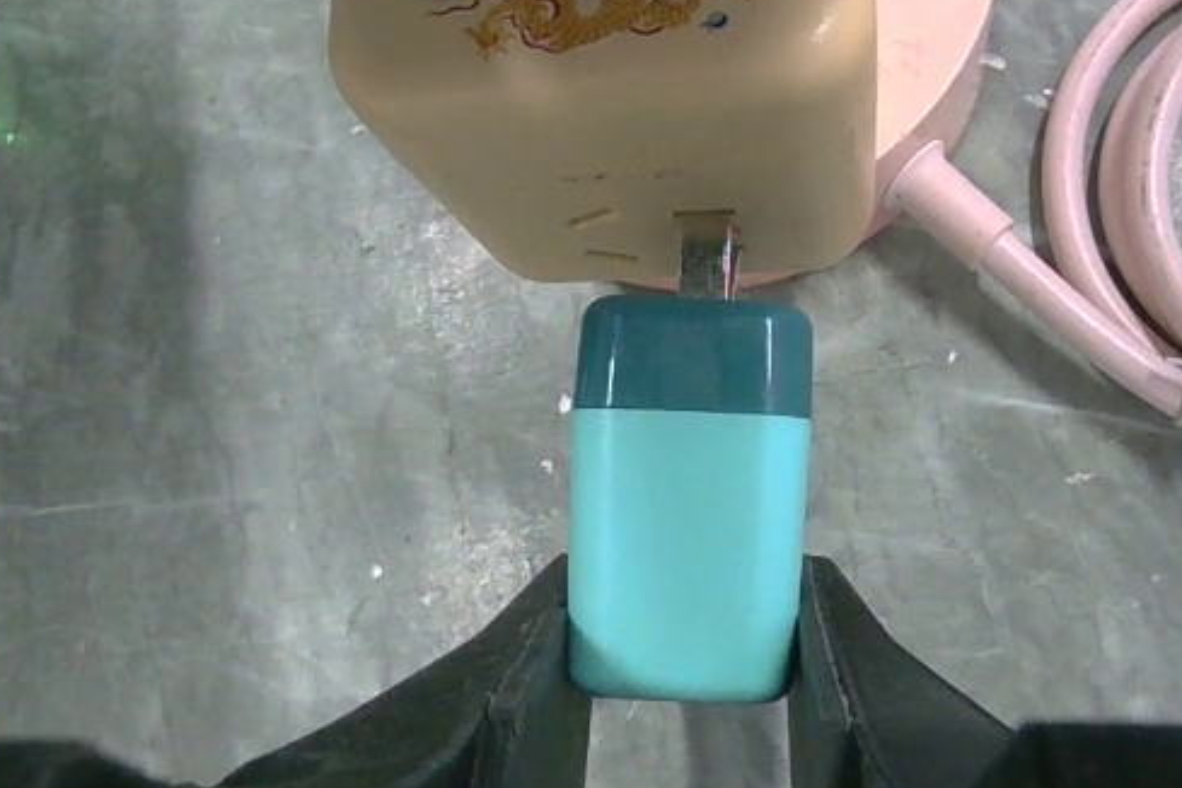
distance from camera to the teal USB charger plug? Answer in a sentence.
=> Looking through the camera, the teal USB charger plug is about 11.9 centimetres away.
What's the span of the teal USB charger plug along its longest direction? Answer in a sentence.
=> The longest measurement of the teal USB charger plug is around 4.5 centimetres.
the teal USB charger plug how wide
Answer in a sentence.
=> The physical width of the teal USB charger plug comes out to 2.6 centimetres.
